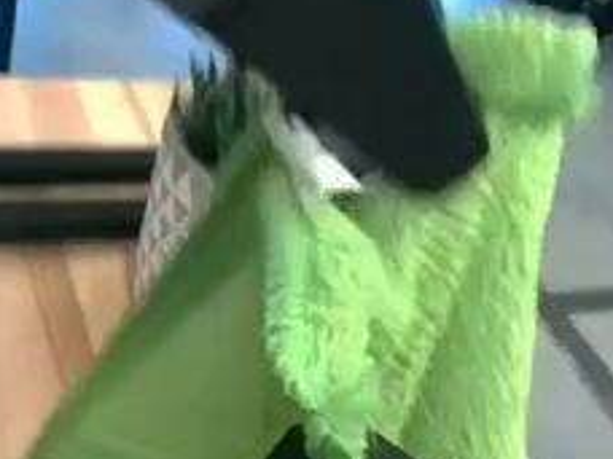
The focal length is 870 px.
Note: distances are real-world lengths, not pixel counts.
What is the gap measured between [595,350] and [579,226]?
50.3 centimetres

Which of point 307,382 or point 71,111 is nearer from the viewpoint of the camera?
point 307,382

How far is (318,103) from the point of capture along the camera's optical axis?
119 mm

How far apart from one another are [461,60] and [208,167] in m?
0.32

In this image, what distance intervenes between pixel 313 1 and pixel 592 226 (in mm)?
2429

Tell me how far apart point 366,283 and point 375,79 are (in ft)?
0.09

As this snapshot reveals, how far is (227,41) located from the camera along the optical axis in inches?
4.68

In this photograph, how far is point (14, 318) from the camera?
1.582 feet

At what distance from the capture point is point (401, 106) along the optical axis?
118mm

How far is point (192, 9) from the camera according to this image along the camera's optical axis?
118mm

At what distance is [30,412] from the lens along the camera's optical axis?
0.44 meters

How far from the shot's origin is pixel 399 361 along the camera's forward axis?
0.400 feet

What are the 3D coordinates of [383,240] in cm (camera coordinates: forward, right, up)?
(12.2, 1.0, -0.2)

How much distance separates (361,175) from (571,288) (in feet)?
7.01

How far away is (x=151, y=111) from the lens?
67.8cm

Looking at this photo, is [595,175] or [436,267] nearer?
[436,267]

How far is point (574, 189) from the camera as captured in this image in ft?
8.39

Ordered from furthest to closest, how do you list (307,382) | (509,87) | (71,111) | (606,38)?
(606,38)
(71,111)
(509,87)
(307,382)

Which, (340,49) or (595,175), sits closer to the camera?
(340,49)

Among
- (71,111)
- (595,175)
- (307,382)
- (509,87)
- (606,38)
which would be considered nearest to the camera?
(307,382)

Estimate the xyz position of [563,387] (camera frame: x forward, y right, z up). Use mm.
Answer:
(1859, 545, -338)

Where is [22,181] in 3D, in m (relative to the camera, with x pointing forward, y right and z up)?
(0.554, -0.180, 0.030)

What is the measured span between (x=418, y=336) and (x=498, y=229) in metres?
0.02
